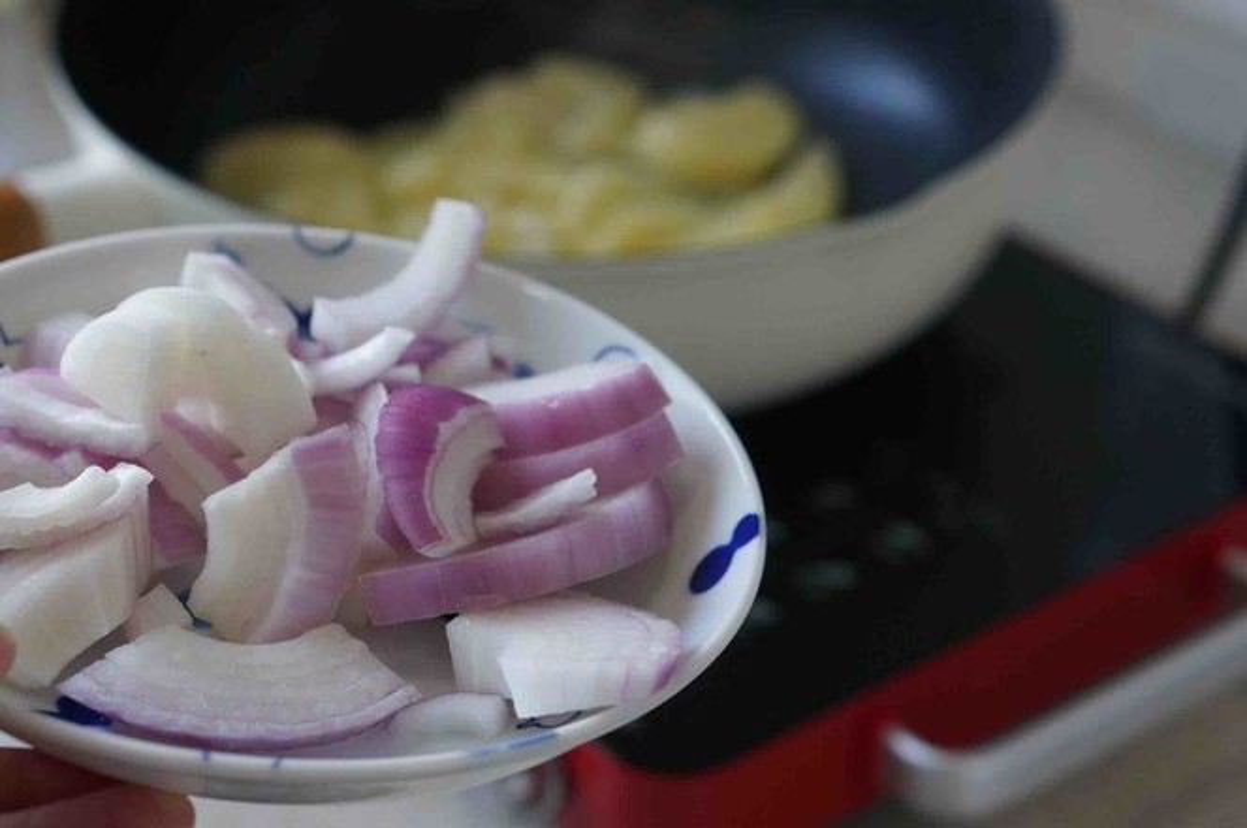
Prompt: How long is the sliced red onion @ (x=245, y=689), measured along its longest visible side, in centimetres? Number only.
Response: 6.2

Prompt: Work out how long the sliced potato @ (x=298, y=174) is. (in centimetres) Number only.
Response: 5.1

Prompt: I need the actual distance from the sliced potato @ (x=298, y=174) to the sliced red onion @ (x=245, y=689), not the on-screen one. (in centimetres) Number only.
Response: 31.4

